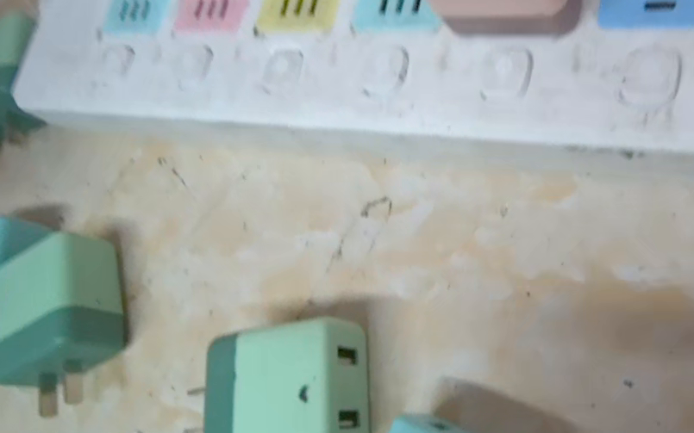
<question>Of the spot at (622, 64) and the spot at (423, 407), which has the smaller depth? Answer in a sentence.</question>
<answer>I'd say the spot at (622, 64).</answer>
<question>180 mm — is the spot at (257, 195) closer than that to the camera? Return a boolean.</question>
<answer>false</answer>
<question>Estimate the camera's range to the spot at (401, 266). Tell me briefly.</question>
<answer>202 mm.</answer>
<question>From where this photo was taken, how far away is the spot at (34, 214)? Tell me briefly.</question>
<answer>Roughly 320 mm from the viewpoint.</answer>
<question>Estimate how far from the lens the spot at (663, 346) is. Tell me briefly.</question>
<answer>148 mm, roughly.</answer>
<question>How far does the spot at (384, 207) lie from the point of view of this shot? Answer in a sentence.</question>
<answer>The camera is 212 mm from the spot at (384, 207).</answer>
